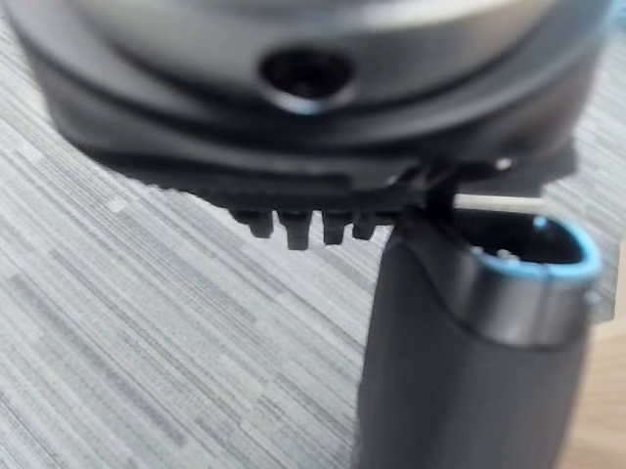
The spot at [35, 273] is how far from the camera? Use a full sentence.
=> Seen from the camera, the spot at [35, 273] lies at a depth of 52.1cm.
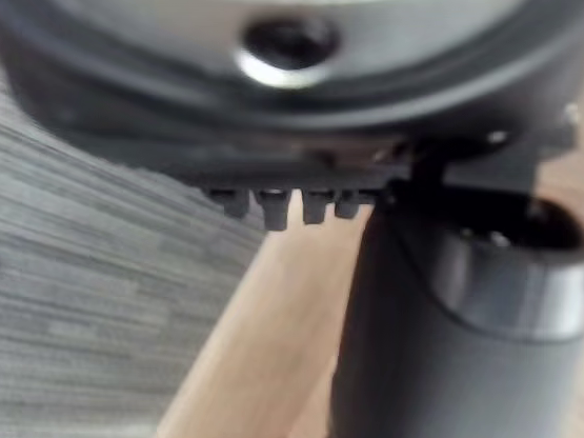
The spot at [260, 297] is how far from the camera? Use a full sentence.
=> Seen from the camera, the spot at [260, 297] lies at a depth of 74.6cm.
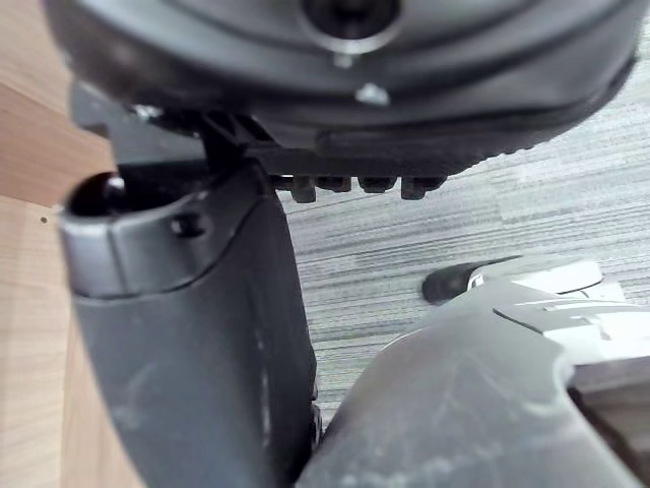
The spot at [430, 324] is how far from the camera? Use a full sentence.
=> Seen from the camera, the spot at [430, 324] lies at a depth of 11.9cm.
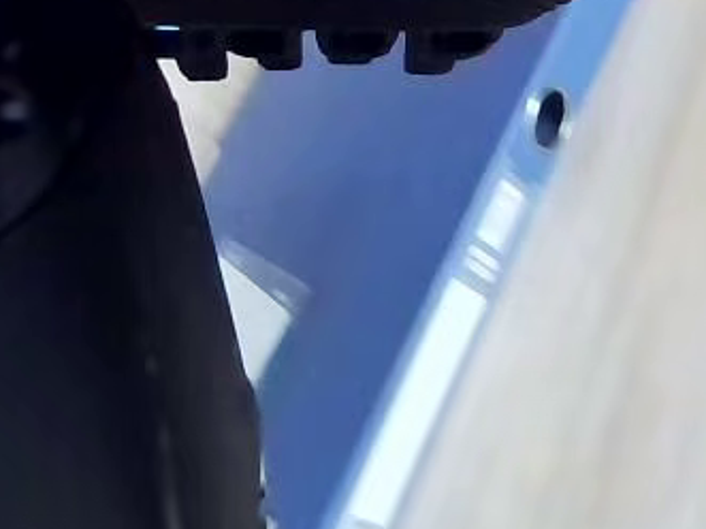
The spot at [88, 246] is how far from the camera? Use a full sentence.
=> Seen from the camera, the spot at [88, 246] lies at a depth of 5.1cm.
